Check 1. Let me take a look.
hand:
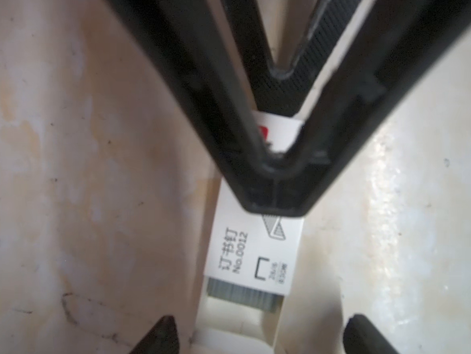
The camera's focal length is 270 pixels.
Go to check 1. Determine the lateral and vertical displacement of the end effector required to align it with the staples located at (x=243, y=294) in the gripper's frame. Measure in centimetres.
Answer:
That's 0.6 centimeters to the left and 1.1 centimeters up.
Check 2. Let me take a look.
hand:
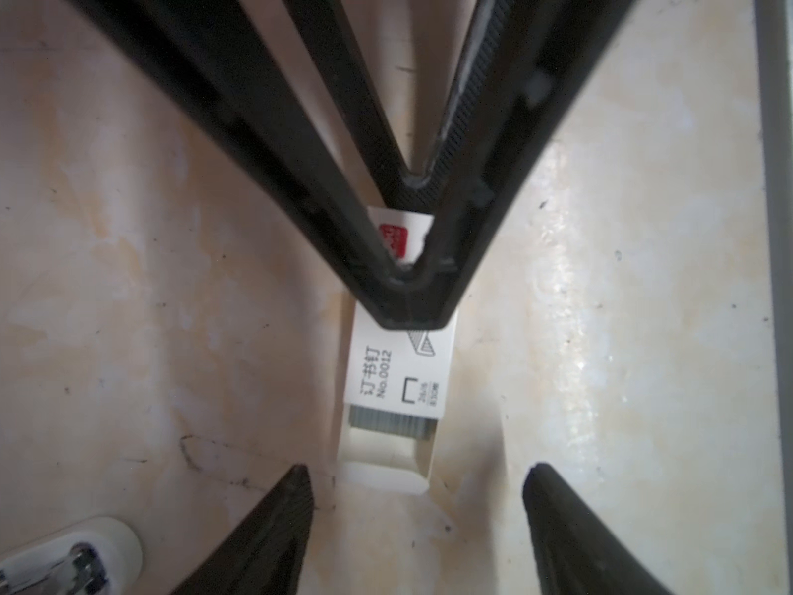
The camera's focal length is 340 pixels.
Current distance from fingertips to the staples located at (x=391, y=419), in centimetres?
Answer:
It measures 1.9 centimeters.
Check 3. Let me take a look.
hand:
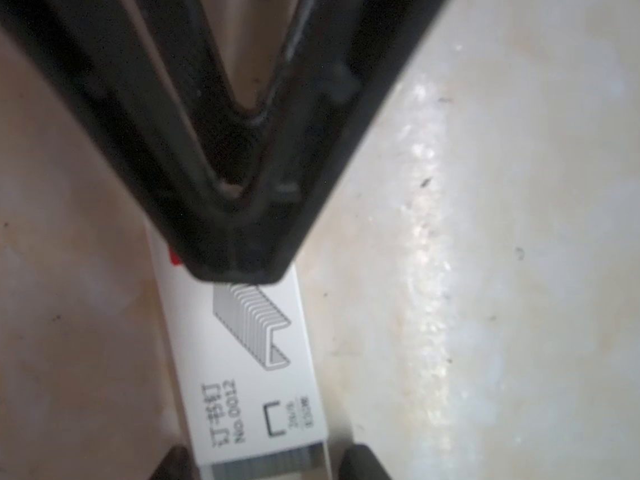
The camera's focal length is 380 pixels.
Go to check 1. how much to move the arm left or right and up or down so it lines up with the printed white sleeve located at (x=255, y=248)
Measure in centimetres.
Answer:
Shift it 0.1 centimeters to the left and 2.7 centimeters up.
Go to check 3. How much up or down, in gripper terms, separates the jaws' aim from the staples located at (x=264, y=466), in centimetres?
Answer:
It's 0.3 centimeters up.
